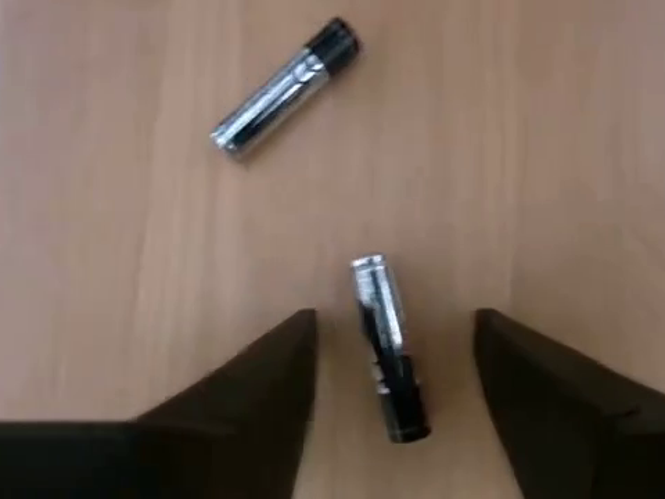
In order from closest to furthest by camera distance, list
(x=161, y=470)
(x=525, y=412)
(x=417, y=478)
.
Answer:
1. (x=161, y=470)
2. (x=525, y=412)
3. (x=417, y=478)

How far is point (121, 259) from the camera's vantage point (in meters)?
0.116

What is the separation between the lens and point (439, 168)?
109 mm

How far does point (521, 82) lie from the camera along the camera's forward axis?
0.357ft

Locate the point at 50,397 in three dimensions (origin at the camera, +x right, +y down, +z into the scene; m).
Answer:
(-0.070, 0.037, 0.115)

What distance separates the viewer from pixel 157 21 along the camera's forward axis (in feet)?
0.397

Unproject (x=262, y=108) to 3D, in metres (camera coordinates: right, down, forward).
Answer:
(-0.017, -0.034, 0.109)

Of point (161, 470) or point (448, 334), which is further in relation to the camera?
point (448, 334)

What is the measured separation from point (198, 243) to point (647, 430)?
0.098 m

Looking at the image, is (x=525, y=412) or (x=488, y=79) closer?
(x=525, y=412)

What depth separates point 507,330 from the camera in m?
0.090

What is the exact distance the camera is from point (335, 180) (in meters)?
0.112

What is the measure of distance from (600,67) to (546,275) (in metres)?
0.054

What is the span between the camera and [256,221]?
113 millimetres

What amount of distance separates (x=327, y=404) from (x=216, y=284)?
4.0 centimetres

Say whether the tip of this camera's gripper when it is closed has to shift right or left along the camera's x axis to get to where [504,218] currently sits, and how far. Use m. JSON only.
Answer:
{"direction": "right", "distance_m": 0.024}

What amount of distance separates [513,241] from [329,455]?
2.66 inches

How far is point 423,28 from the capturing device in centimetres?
11.3

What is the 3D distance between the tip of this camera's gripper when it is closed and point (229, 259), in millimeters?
47

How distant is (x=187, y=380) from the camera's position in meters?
0.112

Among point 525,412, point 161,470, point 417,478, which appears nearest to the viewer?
point 161,470

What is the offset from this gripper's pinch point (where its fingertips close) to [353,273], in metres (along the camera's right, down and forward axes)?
(-0.012, -0.014, 0.001)

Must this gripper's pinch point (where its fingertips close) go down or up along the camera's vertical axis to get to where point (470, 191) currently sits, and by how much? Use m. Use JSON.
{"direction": "up", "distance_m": 0.034}

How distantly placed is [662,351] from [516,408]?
0.152 ft

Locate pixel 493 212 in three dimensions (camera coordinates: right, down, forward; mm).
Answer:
(39, -9, 107)

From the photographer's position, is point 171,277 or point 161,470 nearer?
point 161,470

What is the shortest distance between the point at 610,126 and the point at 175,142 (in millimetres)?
109
